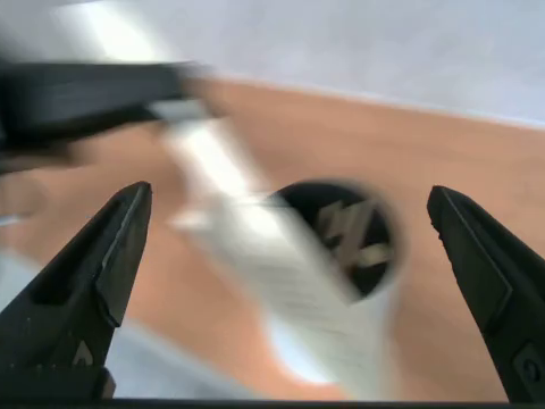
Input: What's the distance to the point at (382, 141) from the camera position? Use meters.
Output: About 0.739 m from the camera.
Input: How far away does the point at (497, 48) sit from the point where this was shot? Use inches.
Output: I'd say 23.0 in.
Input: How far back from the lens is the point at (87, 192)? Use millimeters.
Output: 790 mm or so.
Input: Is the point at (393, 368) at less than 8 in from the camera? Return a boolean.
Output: False
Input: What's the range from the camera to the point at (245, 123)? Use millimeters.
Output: Its depth is about 856 mm.
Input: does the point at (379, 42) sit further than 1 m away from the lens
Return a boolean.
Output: False
